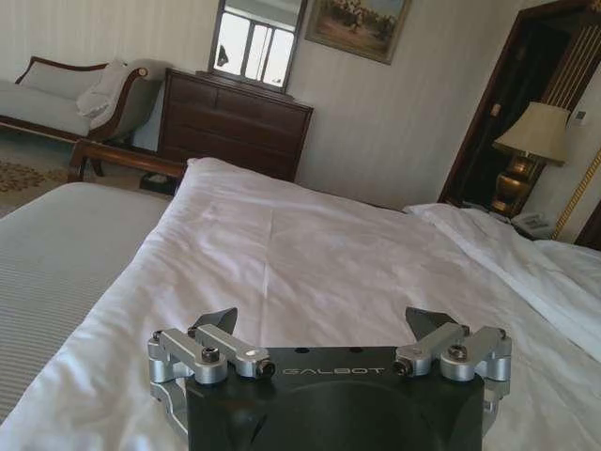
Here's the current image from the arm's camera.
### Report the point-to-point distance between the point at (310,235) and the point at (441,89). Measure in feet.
9.6

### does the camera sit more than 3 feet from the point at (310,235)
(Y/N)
Y

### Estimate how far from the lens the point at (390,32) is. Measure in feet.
10.5

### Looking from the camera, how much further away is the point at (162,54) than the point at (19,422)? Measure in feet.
8.9

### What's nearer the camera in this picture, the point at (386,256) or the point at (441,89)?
point at (386,256)

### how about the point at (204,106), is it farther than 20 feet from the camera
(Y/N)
N

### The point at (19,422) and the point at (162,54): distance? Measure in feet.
11.0

